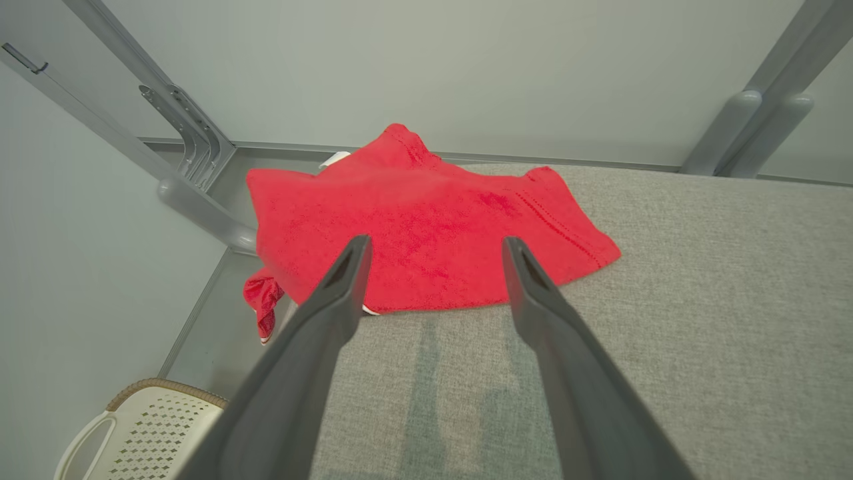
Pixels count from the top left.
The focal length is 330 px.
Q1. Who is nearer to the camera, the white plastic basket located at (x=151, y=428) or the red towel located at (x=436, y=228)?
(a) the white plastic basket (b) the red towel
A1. b

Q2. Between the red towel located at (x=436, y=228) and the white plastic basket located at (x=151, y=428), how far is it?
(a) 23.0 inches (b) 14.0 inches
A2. a

